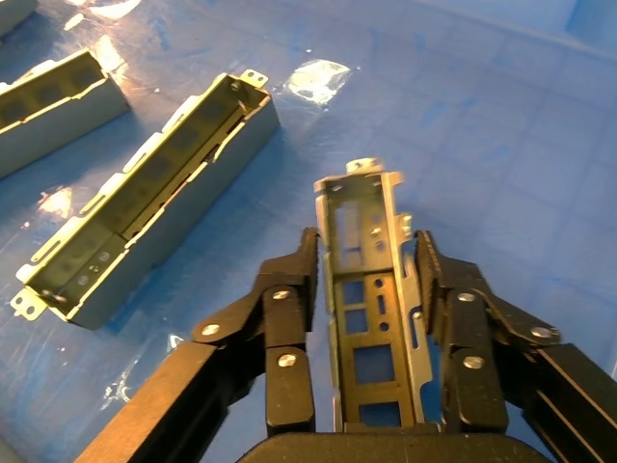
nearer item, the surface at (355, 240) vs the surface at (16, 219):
The surface at (355, 240).
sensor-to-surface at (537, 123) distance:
20.2 cm.
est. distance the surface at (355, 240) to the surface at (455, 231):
5.8 cm.
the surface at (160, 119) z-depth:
23.4 cm.
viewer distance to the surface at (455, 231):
18.3 cm.
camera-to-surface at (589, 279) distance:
16.5 cm.
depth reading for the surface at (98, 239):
18.8 cm.
